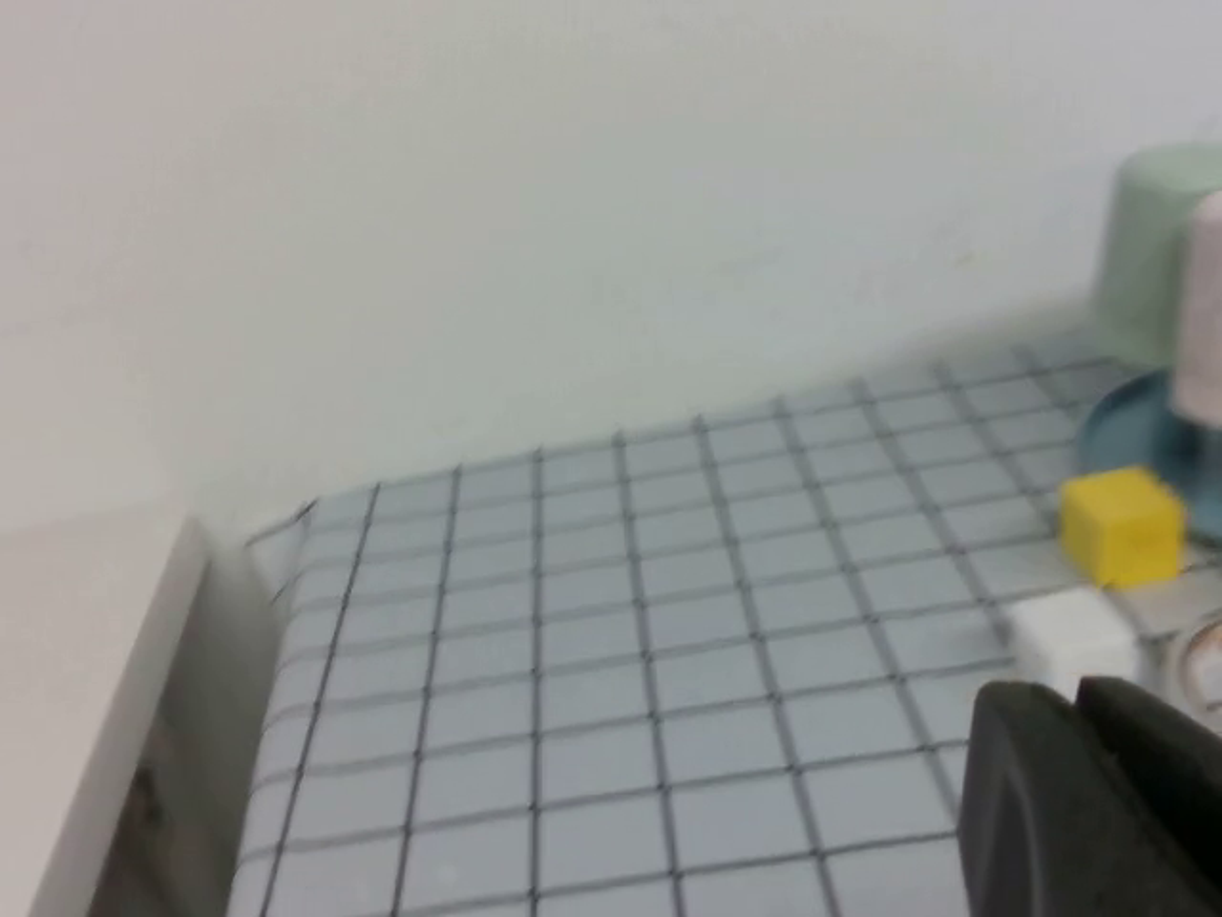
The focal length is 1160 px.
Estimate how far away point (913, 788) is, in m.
0.389
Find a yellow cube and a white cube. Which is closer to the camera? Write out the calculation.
Yellow cube: pixel (1121, 516), depth ≈ 45.4 cm
White cube: pixel (1066, 635), depth ≈ 40.9 cm
Comparison: 40.9 < 45.4
Closer: white cube
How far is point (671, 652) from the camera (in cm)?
47.6
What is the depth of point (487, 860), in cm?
39.2
